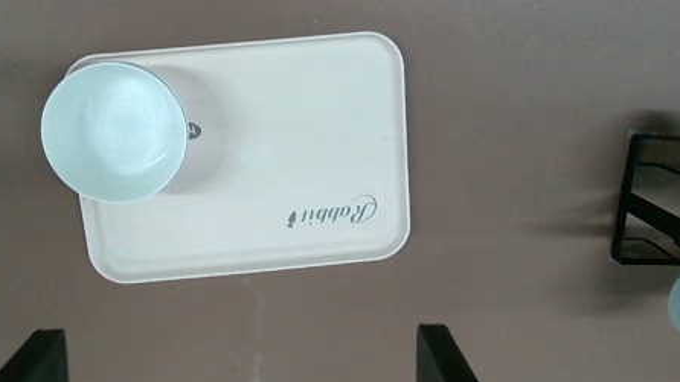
Using the gripper's own axes, the move from the fingertips to the light blue cup at (113, 122) is fourteen centimetres to the left, two centimetres up and thirty-six centimetres forward.
